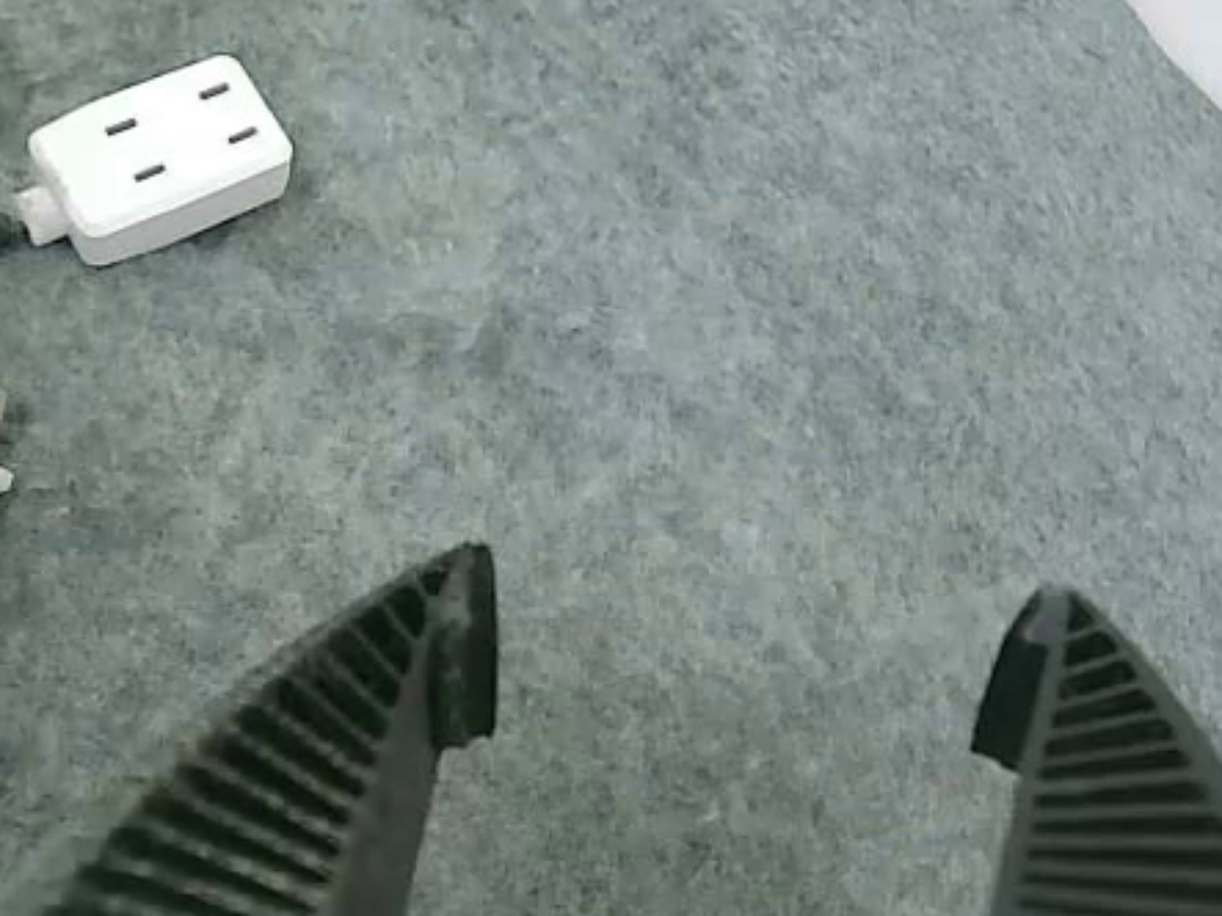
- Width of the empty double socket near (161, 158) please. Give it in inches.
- Roughly 1.3 inches.
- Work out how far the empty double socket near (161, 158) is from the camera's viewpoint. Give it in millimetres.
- The depth is 261 millimetres.
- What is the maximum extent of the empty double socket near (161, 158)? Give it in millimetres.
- It's about 50 millimetres long.
